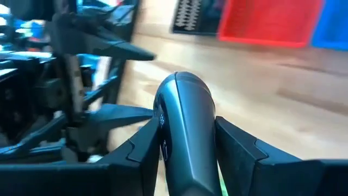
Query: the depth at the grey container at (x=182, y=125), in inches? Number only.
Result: 3.4
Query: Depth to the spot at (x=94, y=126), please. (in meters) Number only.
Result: 0.181
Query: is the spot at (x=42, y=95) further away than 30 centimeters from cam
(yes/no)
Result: no
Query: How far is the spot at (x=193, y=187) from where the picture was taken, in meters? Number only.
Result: 0.071
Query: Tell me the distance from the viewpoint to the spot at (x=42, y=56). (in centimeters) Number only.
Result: 15.8
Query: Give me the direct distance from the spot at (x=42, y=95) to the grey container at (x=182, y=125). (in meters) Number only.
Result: 0.138
